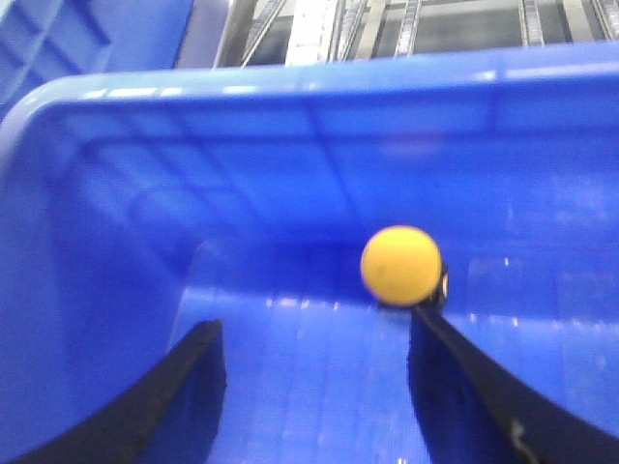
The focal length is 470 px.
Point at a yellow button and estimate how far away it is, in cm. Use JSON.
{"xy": [400, 258], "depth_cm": 21.9}
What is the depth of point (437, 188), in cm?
22.3
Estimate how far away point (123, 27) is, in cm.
34.7
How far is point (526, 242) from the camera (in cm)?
26.3
